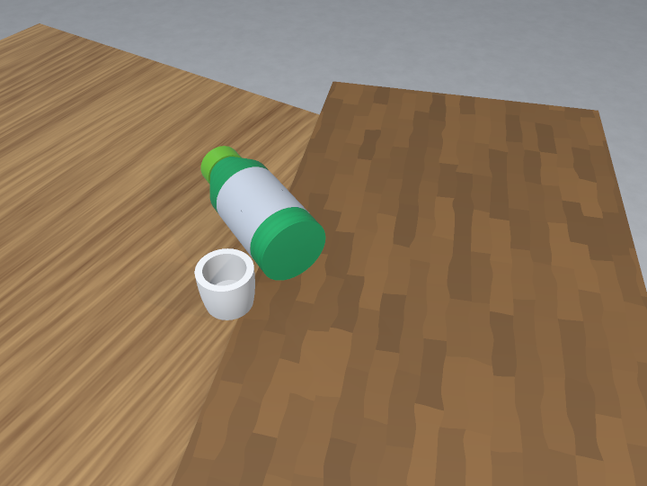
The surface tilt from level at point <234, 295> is 89°.
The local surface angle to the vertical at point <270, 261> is 0°.
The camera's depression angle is 44°.
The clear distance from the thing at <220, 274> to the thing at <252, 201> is 5 mm.
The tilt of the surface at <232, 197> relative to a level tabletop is 46°.
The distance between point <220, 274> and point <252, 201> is 50 mm.
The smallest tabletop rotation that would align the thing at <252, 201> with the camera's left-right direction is 57°.
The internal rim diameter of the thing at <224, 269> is 26 mm.
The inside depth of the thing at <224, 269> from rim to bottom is 22 mm.
